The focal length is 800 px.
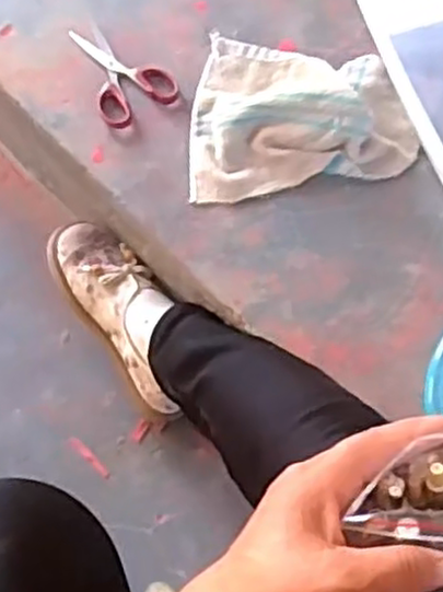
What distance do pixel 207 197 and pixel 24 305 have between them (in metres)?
0.279

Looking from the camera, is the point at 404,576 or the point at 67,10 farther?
the point at 67,10

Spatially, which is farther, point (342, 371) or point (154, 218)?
point (154, 218)

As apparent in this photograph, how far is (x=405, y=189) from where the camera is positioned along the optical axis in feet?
2.617

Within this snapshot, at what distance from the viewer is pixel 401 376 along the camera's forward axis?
701mm

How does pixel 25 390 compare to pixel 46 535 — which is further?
pixel 25 390

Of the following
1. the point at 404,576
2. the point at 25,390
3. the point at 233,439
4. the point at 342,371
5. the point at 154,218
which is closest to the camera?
the point at 404,576

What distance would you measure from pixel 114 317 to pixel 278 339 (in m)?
0.202

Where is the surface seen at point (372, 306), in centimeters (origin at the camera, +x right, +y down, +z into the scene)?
(14.0, 1.0, 73.5)

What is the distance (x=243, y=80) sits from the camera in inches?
33.43

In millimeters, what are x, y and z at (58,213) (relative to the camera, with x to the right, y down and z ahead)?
(-199, -100, 980)

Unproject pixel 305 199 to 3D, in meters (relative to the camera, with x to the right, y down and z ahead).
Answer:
(0.085, -0.097, 0.807)

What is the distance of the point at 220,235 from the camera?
2.525ft

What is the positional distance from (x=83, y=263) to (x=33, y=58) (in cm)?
23.3

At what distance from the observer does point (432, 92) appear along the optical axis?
82.5cm

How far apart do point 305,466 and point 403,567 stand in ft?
0.180

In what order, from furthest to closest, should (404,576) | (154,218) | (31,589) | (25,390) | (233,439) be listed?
(25,390)
(154,218)
(233,439)
(31,589)
(404,576)

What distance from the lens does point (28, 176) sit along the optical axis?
1.015m

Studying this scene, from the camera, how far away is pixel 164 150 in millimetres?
823

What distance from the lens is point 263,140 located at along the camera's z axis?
2.605ft

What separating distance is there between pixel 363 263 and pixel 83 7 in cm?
44.3

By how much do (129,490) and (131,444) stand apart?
56 millimetres

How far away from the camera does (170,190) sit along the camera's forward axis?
80.0cm
